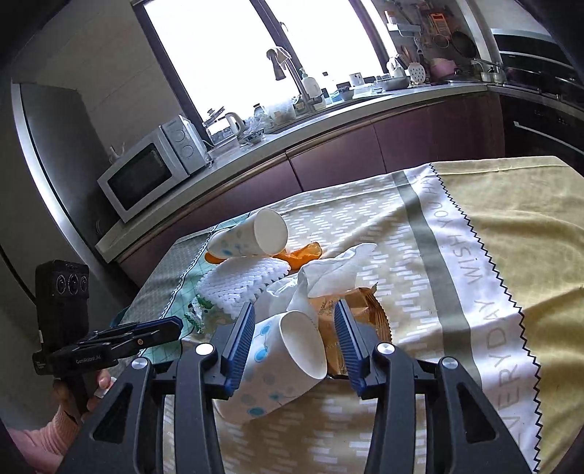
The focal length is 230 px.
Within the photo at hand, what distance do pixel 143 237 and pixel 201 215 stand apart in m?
0.23

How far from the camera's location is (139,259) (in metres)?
0.68

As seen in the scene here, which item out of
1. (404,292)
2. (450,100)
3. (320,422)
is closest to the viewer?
(320,422)

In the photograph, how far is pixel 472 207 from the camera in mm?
215

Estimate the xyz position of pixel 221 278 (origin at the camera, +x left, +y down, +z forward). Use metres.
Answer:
(0.082, 0.030, 0.247)

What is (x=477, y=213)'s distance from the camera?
20.4 cm

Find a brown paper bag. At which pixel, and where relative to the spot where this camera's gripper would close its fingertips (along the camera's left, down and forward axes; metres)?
(364, 315), offset (-0.055, 0.014, 0.039)

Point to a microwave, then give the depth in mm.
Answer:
(145, 175), 719 mm

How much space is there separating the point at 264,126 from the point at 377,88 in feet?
2.44

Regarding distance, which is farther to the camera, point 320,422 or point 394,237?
point 394,237

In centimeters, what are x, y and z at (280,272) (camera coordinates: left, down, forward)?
(1.3, 1.9, 22.1)

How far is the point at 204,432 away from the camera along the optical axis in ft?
0.14

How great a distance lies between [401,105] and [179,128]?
87.1 cm

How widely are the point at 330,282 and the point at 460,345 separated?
11.9cm

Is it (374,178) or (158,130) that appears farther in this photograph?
(158,130)

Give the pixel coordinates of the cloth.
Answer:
(511,255)

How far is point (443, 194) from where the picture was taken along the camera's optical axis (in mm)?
258

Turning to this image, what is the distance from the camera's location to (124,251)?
64.7cm

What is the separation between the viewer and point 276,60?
74.3 cm

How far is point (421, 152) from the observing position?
0.79 m
